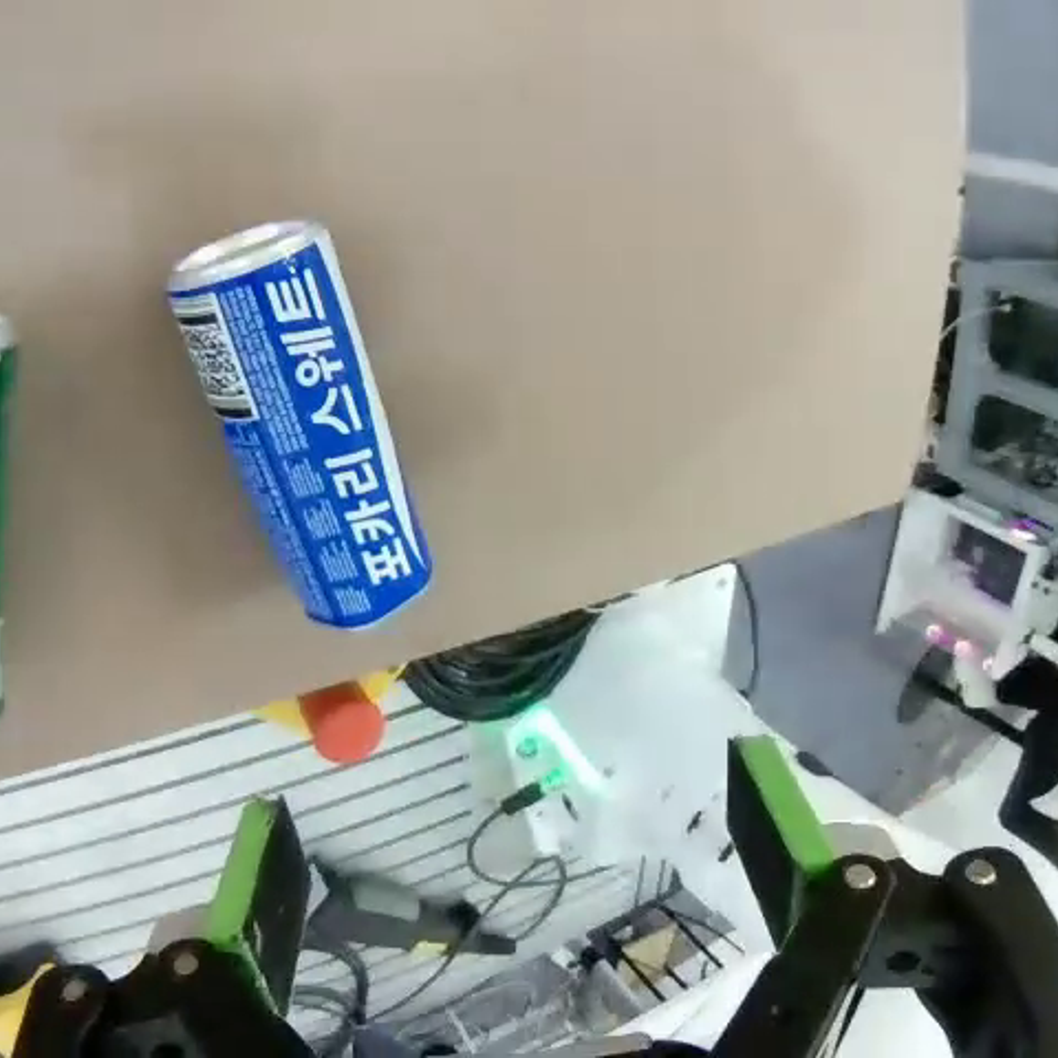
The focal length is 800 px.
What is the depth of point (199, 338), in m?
0.22
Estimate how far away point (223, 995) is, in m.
0.09
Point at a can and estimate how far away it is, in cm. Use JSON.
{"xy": [263, 309], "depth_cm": 21.3}
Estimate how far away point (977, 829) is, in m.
2.86
